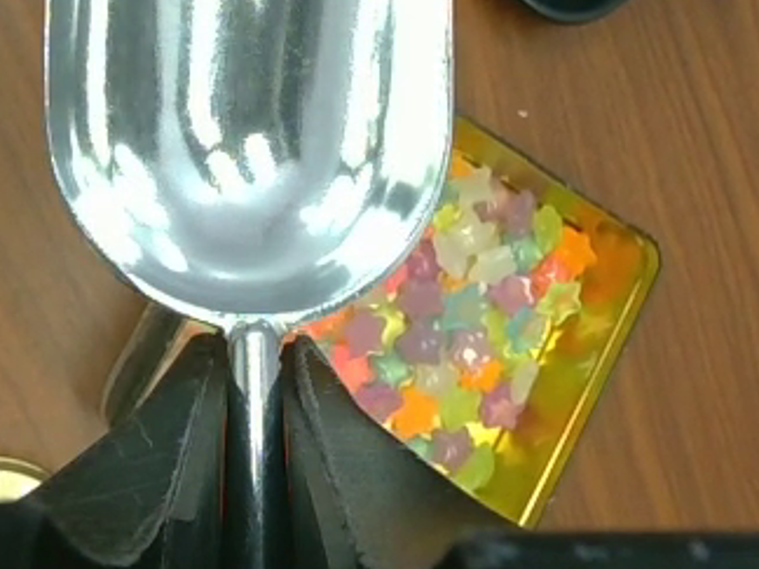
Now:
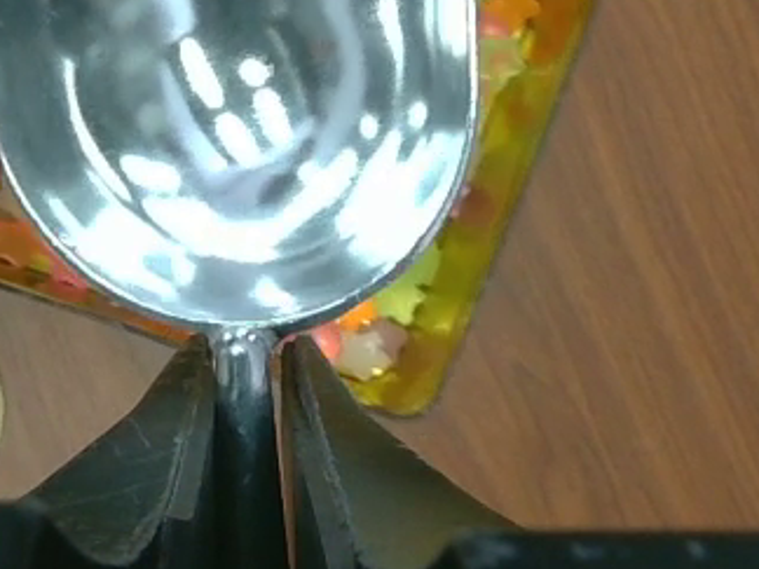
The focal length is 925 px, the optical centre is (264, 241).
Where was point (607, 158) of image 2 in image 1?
[630, 385]
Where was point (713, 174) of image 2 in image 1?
[709, 406]
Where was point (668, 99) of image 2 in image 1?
[681, 340]
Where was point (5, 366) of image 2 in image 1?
hidden
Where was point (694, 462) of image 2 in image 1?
out of view
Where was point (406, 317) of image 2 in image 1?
hidden
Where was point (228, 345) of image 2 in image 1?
moved
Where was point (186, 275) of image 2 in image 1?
moved
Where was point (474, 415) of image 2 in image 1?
out of view
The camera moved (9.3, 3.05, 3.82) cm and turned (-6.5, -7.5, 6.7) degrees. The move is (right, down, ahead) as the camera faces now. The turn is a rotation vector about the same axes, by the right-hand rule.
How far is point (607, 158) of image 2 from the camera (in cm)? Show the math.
Same point in image 1: (630, 385)
Lens distortion: small
Without the rotation = (630, 385) rotated by (6.5, 7.5, -6.7) degrees = (784, 232)
Parallax in x = 784 - 607 = 177 px
Pixels from centre = 784 - 264 = 520 px
Depth = (focal length * move right - pixels from centre * move ahead) / parallax = (925 * 9.3 - 520 * 3.82) / 177 = (8602.5 - 1986.4) / 177 = 6616.1 / 177 = 37.4 cm
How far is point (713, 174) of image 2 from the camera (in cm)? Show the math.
Same point in image 1: (709, 406)
Lens distortion: small
Without the rotation = (709, 406) rotated by (6.5, 7.5, -6.7) degrees = (874, 244)
Parallax in x = 874 - 713 = 161 px
Pixels from centre = 874 - 264 = 610 px
Depth = (focal length * move right - pixels from centre * move ahead) / parallax = (925 * 9.3 - 610 * 3.82) / 161 = (8602.5 - 2330.2) / 161 = 6272.3 / 161 = 39.0 cm
